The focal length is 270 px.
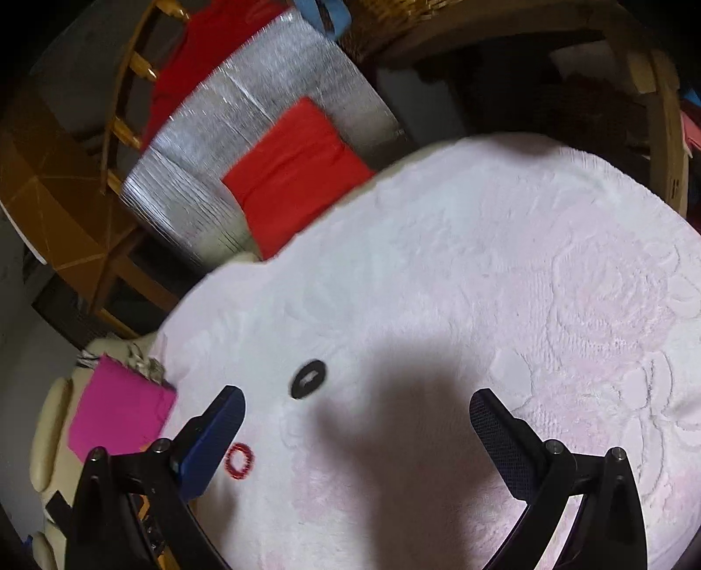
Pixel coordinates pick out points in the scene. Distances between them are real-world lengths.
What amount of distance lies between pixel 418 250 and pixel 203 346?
22.47 inches

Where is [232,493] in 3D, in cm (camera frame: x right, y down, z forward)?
(-15.9, 23.9, 26.4)

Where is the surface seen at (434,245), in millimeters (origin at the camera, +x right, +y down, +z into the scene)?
(94, -75, 300)

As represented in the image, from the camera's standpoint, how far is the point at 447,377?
20.5 cm

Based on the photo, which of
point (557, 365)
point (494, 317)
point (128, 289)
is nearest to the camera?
point (557, 365)

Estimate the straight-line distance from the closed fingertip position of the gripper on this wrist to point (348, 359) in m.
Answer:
0.15

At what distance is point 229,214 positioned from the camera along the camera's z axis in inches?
36.41

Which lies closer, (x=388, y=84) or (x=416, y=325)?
(x=416, y=325)

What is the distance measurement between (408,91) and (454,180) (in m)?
0.62

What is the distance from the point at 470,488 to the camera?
14.0cm

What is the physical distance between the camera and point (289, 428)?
0.27 m

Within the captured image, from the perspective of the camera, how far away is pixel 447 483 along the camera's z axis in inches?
5.99

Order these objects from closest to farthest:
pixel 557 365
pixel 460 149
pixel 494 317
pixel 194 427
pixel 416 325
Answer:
pixel 194 427 → pixel 557 365 → pixel 494 317 → pixel 416 325 → pixel 460 149

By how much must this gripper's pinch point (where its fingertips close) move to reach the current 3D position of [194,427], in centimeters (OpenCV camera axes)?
(-5.6, 0.4, -5.6)

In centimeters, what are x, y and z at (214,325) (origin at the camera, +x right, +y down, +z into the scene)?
(-33.7, 3.8, 58.9)

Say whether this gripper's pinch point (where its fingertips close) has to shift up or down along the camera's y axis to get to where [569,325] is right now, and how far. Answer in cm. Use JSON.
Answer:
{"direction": "up", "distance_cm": 2.4}

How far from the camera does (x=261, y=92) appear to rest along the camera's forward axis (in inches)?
24.55

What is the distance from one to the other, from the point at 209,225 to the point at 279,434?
0.96 meters

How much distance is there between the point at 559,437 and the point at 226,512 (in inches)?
14.77

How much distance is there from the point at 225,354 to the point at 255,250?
2.177 ft

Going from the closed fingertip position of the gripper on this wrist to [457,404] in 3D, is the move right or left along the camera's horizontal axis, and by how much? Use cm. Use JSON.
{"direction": "right", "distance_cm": 7.7}

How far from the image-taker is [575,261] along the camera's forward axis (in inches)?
6.98

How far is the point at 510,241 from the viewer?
0.23 m

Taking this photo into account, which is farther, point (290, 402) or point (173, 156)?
point (173, 156)

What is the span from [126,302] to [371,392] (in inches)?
46.74

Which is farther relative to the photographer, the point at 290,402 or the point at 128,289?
the point at 128,289

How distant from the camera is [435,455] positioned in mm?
171
